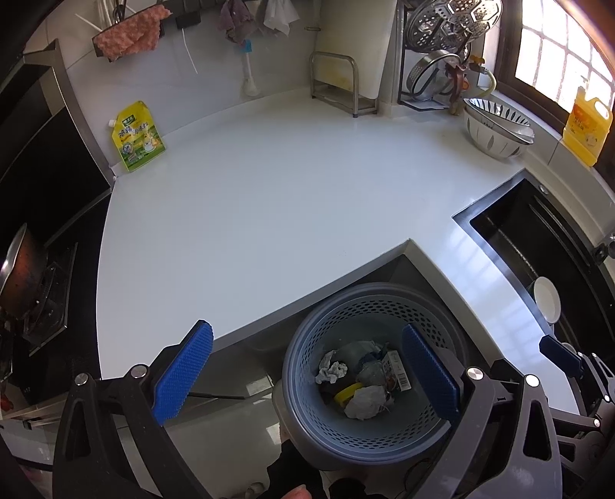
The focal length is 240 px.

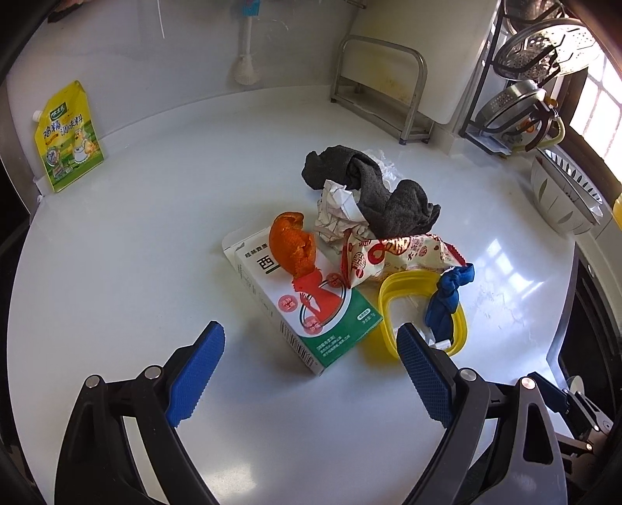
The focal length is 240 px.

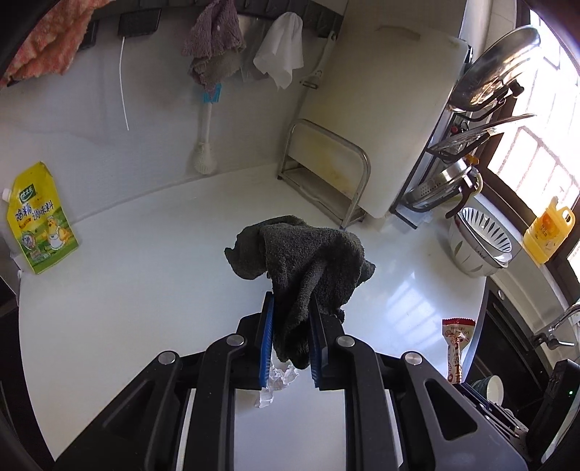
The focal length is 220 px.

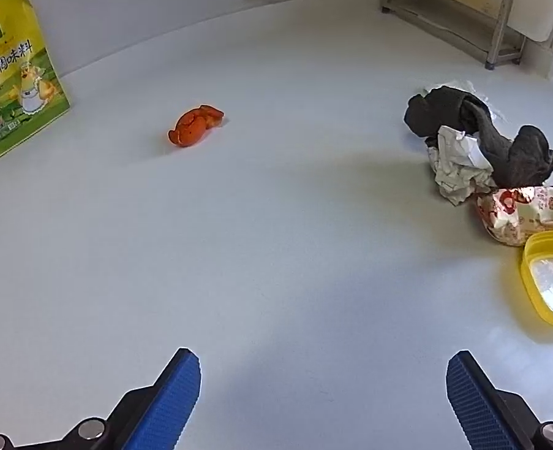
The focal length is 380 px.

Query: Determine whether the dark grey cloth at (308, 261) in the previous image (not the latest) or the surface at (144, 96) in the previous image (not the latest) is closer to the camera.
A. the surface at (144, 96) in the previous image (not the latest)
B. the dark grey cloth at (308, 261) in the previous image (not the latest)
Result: B
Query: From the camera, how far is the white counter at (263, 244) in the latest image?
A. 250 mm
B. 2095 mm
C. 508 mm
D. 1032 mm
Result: A
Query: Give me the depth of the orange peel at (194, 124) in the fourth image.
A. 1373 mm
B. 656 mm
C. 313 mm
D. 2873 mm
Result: C
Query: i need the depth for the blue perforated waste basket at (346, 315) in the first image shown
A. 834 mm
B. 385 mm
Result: B
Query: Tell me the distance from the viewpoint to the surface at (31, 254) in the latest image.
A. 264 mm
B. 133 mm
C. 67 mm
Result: A
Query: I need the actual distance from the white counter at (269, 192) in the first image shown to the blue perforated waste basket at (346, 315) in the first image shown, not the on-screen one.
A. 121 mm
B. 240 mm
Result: B
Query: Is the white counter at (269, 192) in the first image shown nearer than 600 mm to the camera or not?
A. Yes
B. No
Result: A
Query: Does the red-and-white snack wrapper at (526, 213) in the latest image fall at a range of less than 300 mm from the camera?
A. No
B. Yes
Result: B
